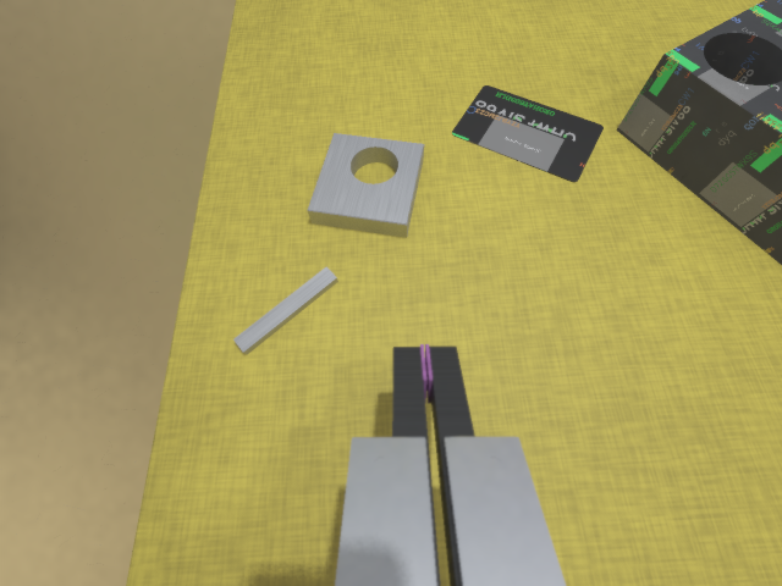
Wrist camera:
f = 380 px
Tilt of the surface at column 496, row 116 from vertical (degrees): 90
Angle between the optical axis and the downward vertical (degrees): 24
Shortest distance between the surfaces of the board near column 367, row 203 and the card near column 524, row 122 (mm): 28
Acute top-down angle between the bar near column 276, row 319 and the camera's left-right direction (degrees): 43
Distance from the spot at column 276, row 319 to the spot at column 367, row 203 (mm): 81
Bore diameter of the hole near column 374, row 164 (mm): 29
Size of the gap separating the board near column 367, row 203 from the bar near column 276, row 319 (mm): 29
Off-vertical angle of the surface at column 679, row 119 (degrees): 0
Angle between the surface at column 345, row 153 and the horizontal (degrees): 0
